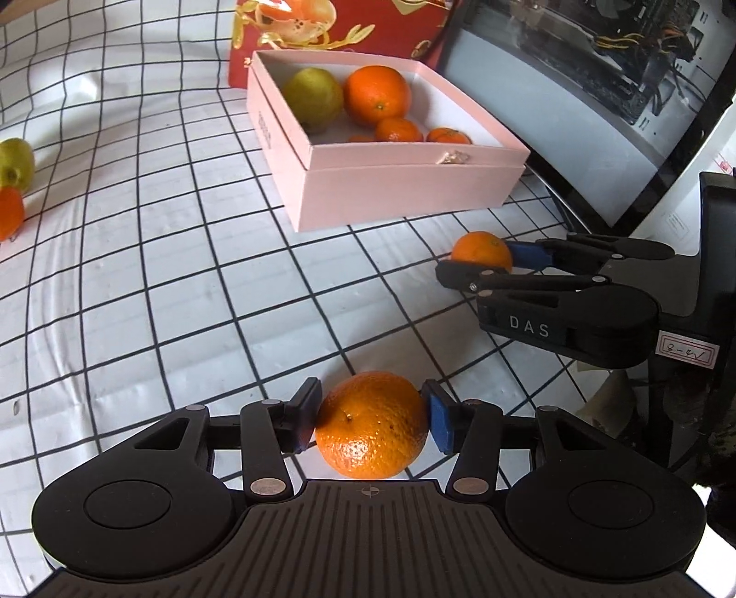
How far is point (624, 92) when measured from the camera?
291 mm

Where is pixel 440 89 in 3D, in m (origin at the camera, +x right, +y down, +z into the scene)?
(0.079, -0.233, 0.317)

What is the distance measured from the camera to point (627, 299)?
12.1 centimetres

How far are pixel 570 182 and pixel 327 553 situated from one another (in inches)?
14.54

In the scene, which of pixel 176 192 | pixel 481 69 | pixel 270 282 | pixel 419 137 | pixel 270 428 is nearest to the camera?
pixel 270 428

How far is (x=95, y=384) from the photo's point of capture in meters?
0.135

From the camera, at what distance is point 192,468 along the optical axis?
0.061m

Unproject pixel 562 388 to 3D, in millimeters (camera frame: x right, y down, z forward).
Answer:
(134, 58, 206)

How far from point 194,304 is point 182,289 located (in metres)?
0.014

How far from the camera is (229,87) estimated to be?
0.325m

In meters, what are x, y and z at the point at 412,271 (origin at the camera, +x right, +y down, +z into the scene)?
(0.030, -0.021, 0.229)

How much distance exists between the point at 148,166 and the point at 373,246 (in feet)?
0.661

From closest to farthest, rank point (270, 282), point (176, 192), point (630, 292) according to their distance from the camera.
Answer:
point (630, 292), point (270, 282), point (176, 192)

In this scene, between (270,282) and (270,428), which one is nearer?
(270,428)

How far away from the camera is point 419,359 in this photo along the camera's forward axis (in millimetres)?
193

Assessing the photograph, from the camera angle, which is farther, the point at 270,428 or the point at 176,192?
the point at 176,192

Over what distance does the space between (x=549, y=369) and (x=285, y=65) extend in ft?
1.161

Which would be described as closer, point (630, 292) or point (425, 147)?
point (630, 292)

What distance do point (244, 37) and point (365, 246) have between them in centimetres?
29.0

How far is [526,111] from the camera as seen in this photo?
31.1 centimetres

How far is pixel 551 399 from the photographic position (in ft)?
0.653

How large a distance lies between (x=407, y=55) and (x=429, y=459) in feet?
1.304

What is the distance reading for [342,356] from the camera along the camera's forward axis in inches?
7.21
